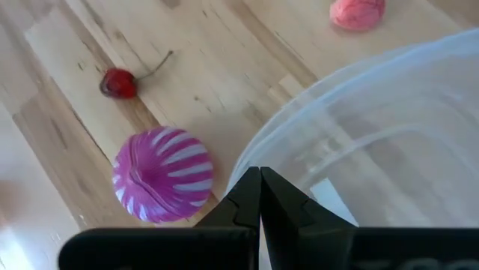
- Scanning the photo from top to bottom, do you reach the small cherry at (118, 83) before the magenta striped ball?
= yes
- Someone directly behind the camera, looking where it looks, wants to face the small cherry at (118, 83). Should they turn left or right?
= left
- After a vertical flip (top swapped with bottom), which half of the image would the small cherry at (118, 83) be in, right or left?
= left
